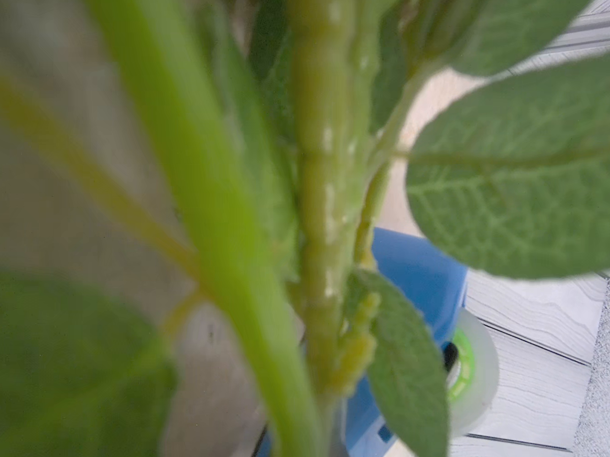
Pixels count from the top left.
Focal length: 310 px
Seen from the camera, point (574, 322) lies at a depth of 18 inches.
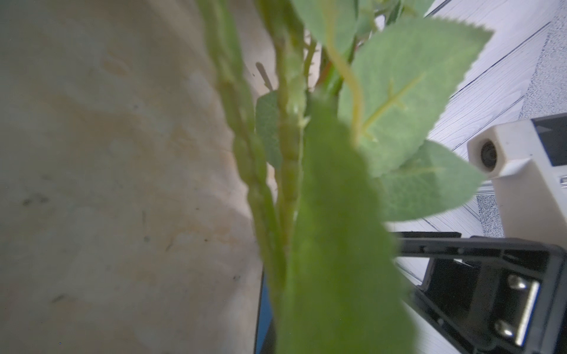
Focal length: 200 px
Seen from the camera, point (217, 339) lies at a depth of 3 inches.
